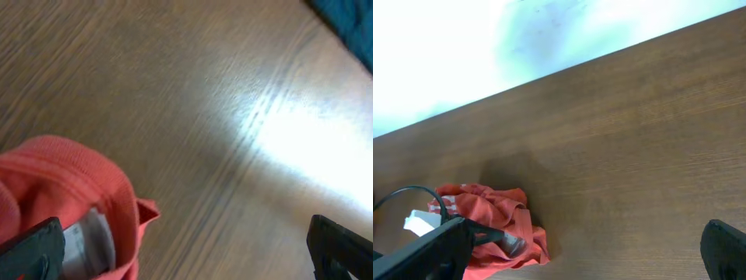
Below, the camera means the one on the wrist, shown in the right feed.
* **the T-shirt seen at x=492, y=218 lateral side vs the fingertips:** left
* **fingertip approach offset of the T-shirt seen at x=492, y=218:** 25 cm
